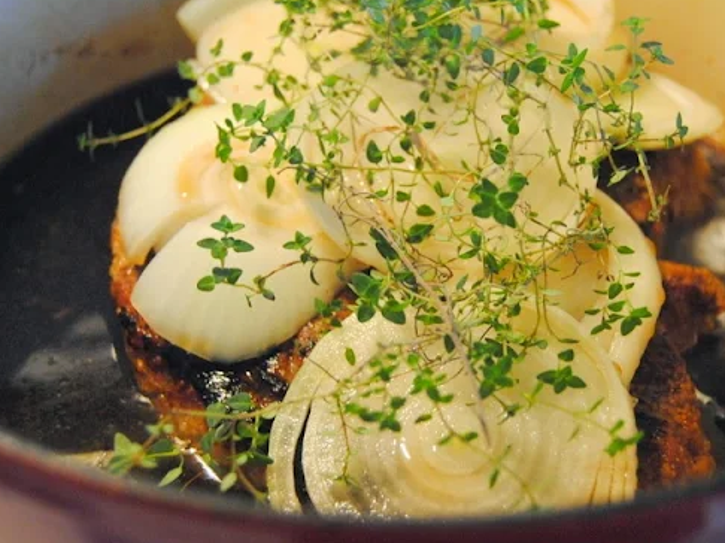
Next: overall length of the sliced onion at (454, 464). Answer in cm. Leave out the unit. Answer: 8.0
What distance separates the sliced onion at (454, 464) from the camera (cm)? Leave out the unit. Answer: 32.0
